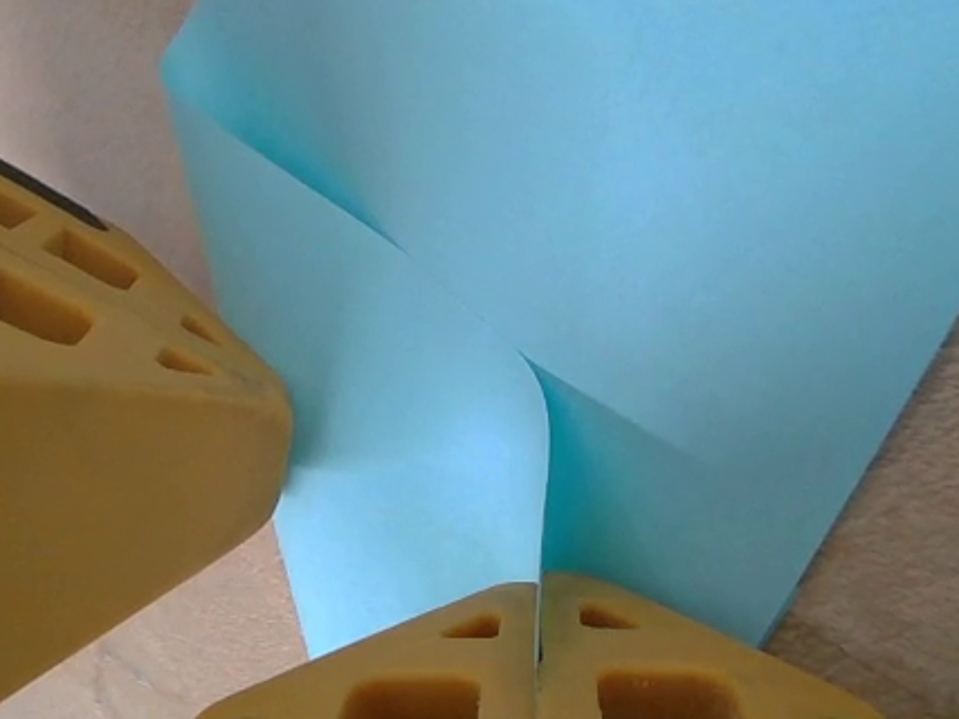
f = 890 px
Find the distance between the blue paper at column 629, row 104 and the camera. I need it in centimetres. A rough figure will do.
The blue paper at column 629, row 104 sits about 8 cm away.
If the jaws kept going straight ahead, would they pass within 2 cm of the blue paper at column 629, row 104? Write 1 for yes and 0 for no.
0
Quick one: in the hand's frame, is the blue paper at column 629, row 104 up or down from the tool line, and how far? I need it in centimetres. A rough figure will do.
Shift 5 cm up.
